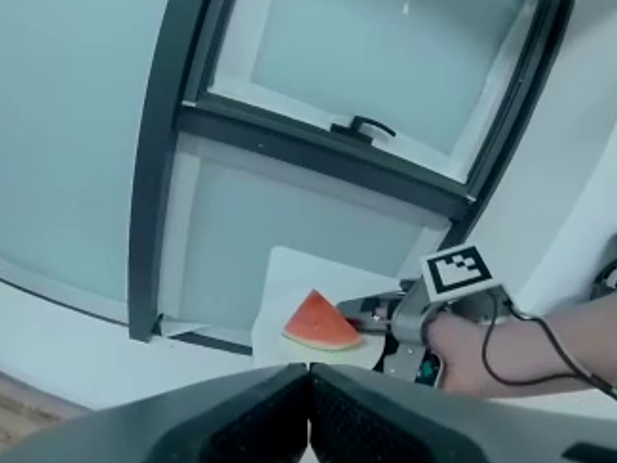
The watermelon @ (319,323) has a depth from the camera of 11.5 inches.
The width across the watermelon @ (319,323) works out to 2.5 inches.
